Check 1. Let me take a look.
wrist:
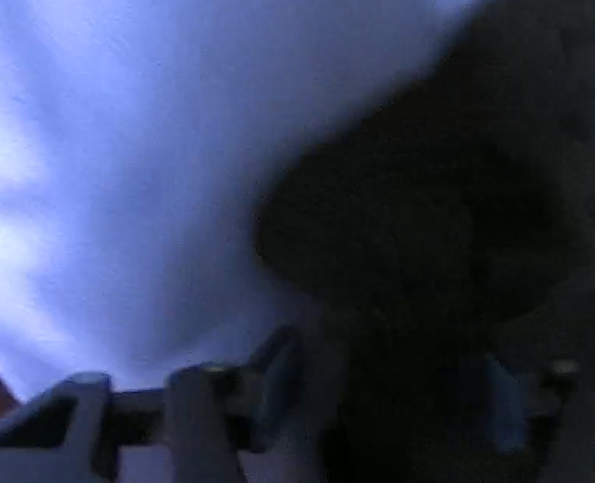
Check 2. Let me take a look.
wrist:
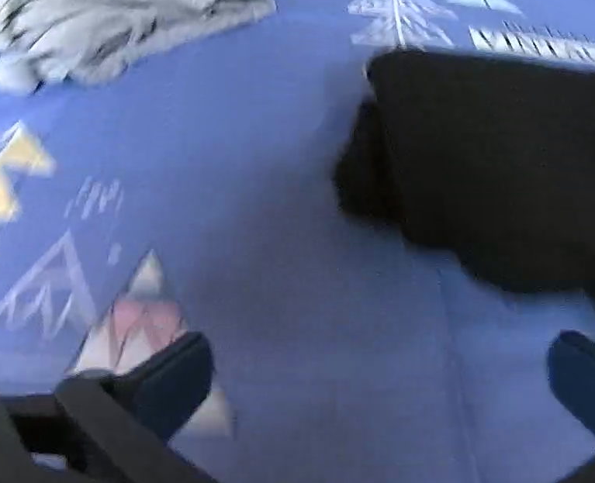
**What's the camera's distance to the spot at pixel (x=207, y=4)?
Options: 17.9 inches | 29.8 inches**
17.9 inches

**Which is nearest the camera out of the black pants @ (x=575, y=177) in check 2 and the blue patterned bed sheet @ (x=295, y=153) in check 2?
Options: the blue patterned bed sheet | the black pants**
the black pants

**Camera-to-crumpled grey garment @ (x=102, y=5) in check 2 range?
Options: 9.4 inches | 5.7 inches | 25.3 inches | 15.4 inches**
15.4 inches

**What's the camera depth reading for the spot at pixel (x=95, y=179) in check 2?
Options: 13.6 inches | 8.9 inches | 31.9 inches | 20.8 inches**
13.6 inches

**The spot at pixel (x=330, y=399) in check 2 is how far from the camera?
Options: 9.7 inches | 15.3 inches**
9.7 inches

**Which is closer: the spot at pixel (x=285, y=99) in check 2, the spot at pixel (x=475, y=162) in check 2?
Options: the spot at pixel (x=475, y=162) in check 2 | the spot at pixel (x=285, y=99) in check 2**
the spot at pixel (x=475, y=162) in check 2

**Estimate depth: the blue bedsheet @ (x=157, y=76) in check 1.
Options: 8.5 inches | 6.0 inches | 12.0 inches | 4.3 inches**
6.0 inches

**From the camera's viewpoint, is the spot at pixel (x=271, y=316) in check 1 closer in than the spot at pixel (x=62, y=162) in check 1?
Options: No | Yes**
No

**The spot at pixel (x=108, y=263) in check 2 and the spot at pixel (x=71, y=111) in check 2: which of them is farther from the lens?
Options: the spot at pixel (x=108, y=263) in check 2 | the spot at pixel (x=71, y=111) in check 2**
the spot at pixel (x=71, y=111) in check 2

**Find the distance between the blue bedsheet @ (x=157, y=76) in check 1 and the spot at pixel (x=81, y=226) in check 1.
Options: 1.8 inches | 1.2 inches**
1.8 inches

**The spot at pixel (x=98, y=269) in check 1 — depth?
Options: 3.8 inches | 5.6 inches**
5.6 inches

